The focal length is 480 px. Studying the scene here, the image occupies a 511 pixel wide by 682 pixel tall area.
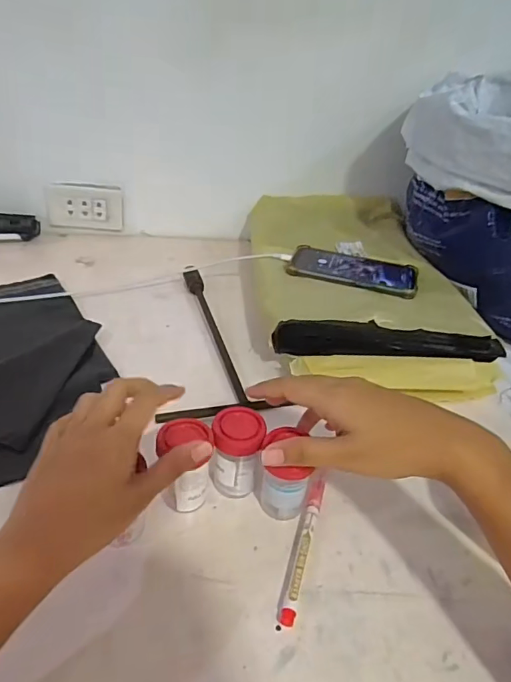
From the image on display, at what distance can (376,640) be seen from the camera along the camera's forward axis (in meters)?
0.320

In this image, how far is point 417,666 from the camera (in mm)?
311

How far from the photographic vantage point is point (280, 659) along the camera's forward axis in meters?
0.305

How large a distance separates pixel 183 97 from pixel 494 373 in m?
0.599

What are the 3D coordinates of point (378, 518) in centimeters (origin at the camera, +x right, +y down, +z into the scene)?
(10.3, 14.9, 40.0)

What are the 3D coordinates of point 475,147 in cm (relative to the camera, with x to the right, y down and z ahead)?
(25.0, -21.9, 54.3)

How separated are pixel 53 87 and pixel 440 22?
122.8 centimetres

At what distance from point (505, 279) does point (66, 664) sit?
58.2 cm

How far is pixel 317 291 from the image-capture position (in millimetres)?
605

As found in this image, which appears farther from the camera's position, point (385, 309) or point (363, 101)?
point (363, 101)

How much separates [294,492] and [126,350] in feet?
0.935

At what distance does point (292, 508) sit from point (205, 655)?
121 mm

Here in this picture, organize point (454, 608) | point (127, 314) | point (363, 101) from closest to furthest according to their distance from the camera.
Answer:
point (454, 608), point (127, 314), point (363, 101)

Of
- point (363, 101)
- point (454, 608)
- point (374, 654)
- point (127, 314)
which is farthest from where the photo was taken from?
point (363, 101)

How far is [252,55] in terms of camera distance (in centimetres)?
70.9

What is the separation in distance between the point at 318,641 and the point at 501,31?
158.1 centimetres

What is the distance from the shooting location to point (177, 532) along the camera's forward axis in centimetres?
37.4

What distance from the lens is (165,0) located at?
0.685m

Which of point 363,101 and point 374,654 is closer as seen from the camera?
point 374,654

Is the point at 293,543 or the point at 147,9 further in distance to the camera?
the point at 147,9

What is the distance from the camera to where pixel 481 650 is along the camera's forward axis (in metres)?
0.322

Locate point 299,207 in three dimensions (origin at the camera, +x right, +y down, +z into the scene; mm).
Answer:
(71, -214, 771)

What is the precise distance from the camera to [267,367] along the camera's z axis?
1.836 feet
